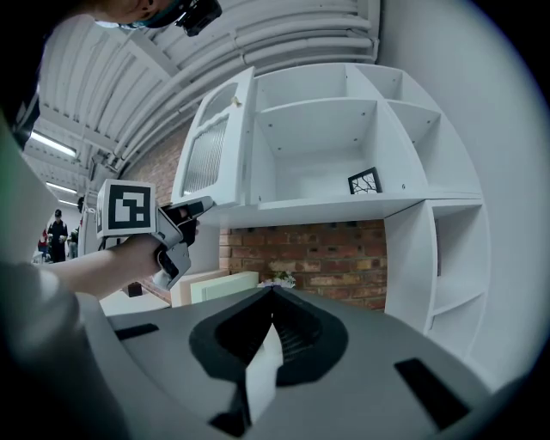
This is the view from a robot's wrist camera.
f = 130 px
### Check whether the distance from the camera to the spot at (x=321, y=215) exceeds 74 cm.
no

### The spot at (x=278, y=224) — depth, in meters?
Roughly 0.498 m.

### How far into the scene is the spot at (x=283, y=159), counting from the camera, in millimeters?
551 mm, roughly.

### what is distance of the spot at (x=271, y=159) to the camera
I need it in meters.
Its depth is about 0.488 m.

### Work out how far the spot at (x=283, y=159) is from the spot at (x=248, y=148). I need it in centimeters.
That's roughly 27.9 cm.

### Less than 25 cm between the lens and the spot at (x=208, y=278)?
no

